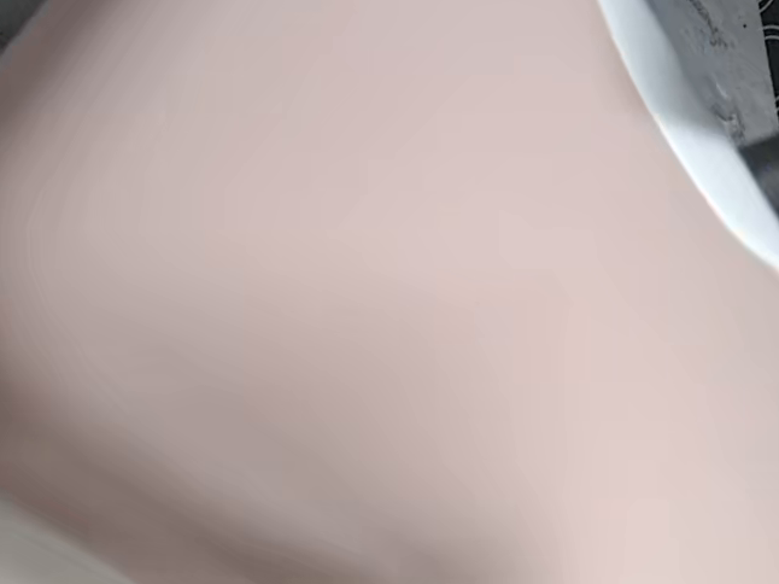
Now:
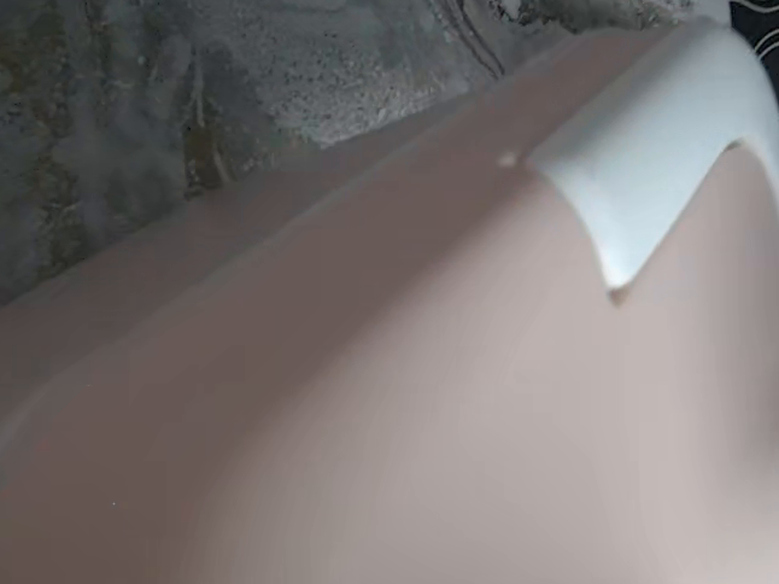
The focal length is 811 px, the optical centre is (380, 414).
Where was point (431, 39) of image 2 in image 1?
hidden
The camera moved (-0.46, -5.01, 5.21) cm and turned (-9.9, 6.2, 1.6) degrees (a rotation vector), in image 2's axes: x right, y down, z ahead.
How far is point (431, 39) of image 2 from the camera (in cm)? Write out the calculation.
In image 1: hidden, so can't triangulate
Depth by eye: about 31.5 cm
